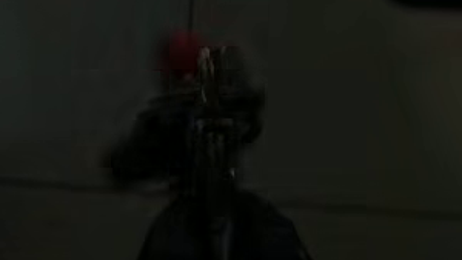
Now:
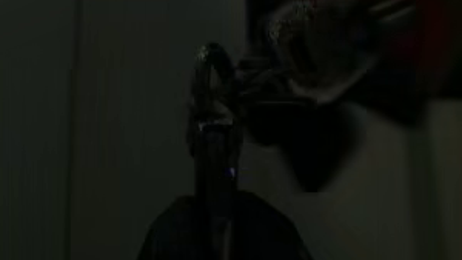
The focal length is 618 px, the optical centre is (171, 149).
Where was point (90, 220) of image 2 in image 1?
hidden
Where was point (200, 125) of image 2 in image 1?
on the gripper
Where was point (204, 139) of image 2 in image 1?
on the gripper
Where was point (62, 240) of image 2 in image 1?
hidden
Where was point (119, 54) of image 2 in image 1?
out of view
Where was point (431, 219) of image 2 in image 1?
out of view
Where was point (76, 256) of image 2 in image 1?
hidden
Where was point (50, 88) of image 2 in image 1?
out of view
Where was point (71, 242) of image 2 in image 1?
hidden
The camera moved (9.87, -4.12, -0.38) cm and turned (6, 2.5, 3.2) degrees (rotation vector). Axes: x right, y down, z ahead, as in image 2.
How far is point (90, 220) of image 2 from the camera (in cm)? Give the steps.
Match in image 1: hidden, so can't triangulate
Depth by eye ≈ 67.1 cm
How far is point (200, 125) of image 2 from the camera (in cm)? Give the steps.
Match in image 1: it moves with the camera, so can't triangulate
Depth by eye ≈ 10.7 cm
